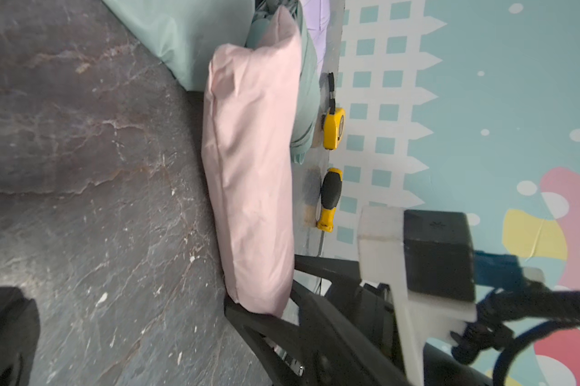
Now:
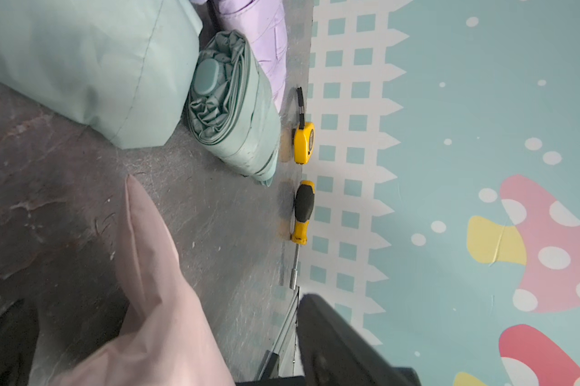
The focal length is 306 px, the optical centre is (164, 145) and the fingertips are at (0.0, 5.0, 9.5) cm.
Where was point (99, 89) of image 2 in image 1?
[175, 27]
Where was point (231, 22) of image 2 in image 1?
out of view
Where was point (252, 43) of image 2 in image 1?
[303, 6]
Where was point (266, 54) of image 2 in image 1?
[311, 22]
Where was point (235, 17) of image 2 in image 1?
out of view
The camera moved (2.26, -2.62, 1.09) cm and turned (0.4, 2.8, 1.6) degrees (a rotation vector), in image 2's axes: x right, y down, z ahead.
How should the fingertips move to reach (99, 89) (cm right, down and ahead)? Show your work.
Same point in image 1: (175, 27)
Lens distortion: small
Corrected for the turn = (175, 27) rotated by (-0.4, -2.8, -1.6) degrees = (157, 29)
Shift in y = 29 - 89 = -60 px
Pixels from centre = 29 - 145 = -116 px
Depth = (focal length * move down - pixels from centre * move ahead) / shift = (306 * (-2.62) - (-116) * 1.09) / (-60) = (-801.72 - (-126.44)) / (-60) = -675.28 / (-60) = 11.3 cm
Right of the camera ~ -2.4 cm
Down from the camera ~ -1.9 cm
From the fingertips = (right, down, depth) - fingertips = (-2.4, -1.9, 11.3) - (0.0, 5.0, 9.5) = (-2.4, -6.9, 1.8) cm
Between the fingers? no
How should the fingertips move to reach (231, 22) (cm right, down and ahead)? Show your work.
Same point in image 1: out of view, so can't triangulate
Estimated depth ~ 20.7 cm
Right of the camera ~ 4.5 cm
Down from the camera ~ -7.8 cm
From the fingertips = (right, down, depth) - fingertips = (4.5, -7.8, 20.7) - (0.0, 5.0, 9.5) = (4.5, -12.8, 11.2) cm
Between the fingers? no
